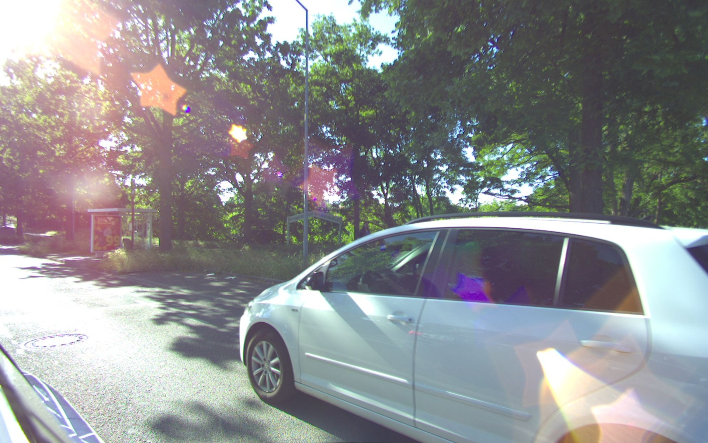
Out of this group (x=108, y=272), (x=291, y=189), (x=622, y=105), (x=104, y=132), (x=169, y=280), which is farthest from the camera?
(x=291, y=189)

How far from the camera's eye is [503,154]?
26.5 metres

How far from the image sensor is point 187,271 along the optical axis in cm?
1287

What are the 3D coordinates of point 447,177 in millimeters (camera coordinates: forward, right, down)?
(25641, 6871, -2902)

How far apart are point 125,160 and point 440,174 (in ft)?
75.8

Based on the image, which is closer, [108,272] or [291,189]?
[108,272]

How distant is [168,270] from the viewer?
12.9 metres

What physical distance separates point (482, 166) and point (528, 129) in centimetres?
2018

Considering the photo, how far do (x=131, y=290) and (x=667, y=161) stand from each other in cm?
3073

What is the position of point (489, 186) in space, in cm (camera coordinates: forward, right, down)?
(2375, 908, -210)

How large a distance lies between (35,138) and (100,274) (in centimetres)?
1532

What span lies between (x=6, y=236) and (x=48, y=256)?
2528 cm

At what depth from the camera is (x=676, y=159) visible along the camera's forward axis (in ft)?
78.8

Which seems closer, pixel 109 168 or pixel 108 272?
pixel 108 272

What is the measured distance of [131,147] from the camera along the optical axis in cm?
2962

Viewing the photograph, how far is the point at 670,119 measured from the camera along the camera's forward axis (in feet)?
21.8

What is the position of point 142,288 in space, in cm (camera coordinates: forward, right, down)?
(994, -556, 179)

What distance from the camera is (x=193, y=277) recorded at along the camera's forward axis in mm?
11707

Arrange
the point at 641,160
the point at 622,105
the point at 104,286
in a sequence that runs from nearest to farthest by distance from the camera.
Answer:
the point at 622,105 < the point at 641,160 < the point at 104,286

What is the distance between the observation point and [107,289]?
31.3 feet

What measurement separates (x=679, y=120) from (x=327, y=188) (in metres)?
12.9

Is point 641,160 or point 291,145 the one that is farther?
point 291,145

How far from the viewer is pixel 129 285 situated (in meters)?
10.4
